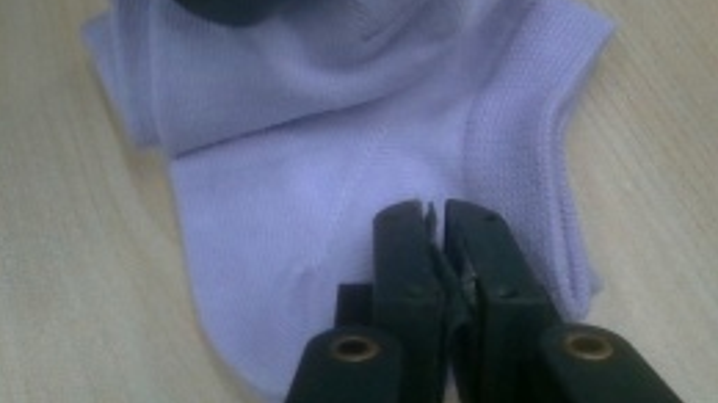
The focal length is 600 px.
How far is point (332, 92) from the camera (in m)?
0.10
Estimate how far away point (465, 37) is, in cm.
11.0
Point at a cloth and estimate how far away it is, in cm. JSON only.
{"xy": [360, 106], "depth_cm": 11.2}
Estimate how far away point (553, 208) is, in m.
0.10
